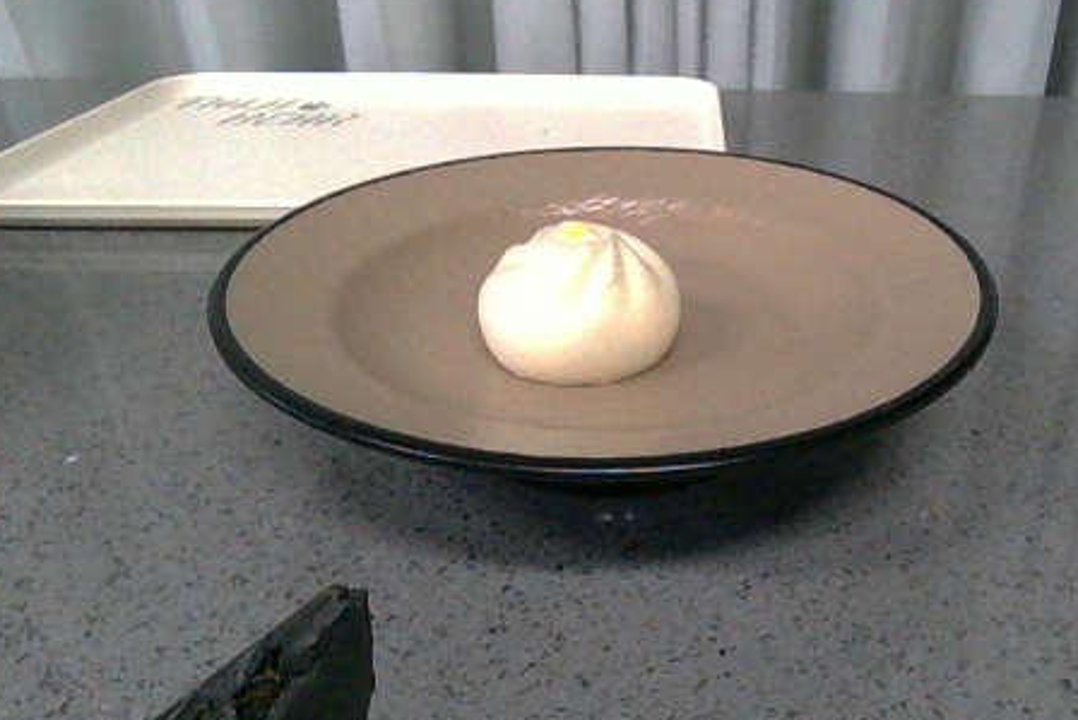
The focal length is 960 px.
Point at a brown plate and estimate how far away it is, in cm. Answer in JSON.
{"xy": [804, 294], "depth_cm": 31.7}
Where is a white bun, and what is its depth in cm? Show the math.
Location: (581, 304)
Edge pixels: (477, 303), (679, 303)
Size in the image = 679 − 477 = 202 px
Real size ≈ 5.8 cm
Depth = focal length × real size ÷ size in the image = 960 × 5.8 ÷ 202 = 27.6 cm
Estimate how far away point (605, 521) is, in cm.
25.2
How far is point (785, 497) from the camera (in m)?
0.26
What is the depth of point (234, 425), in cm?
29.3
